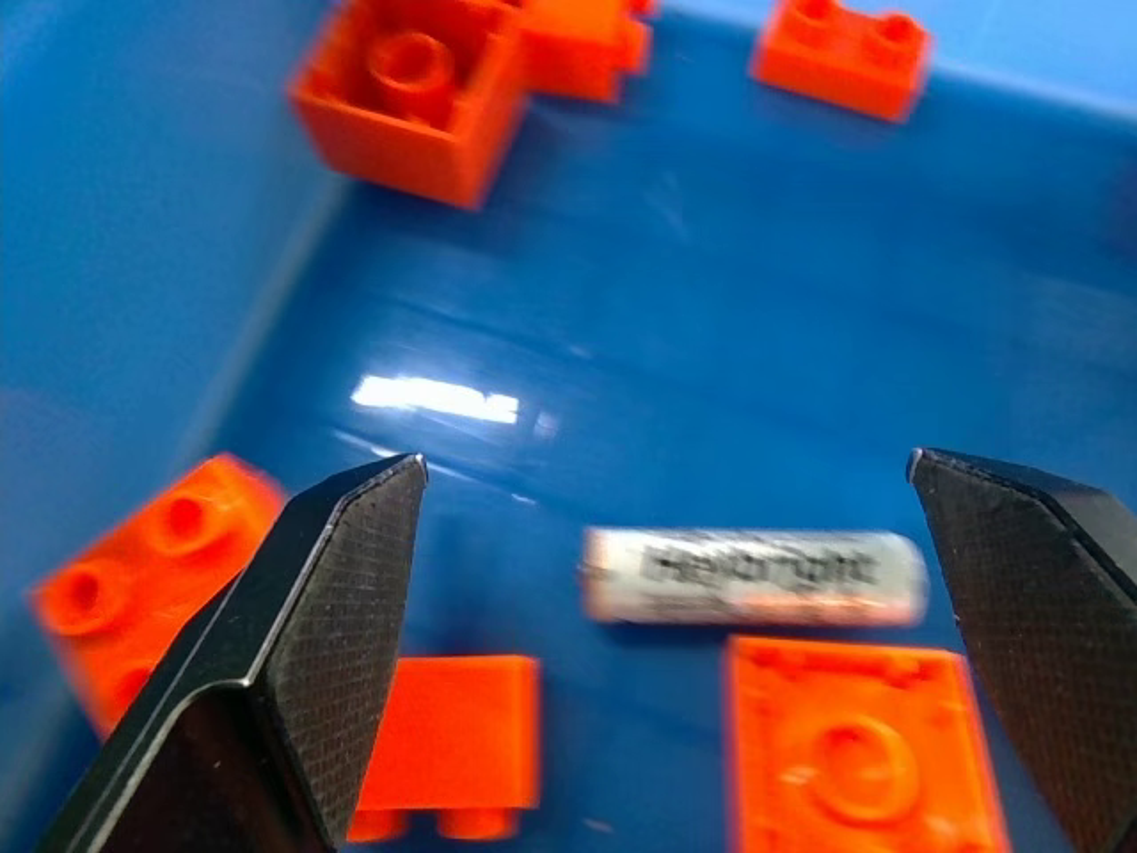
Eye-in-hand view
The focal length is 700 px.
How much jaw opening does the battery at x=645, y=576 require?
1.5 centimetres
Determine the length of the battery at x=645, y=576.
5.7 centimetres
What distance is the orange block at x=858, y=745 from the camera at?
9.7 centimetres
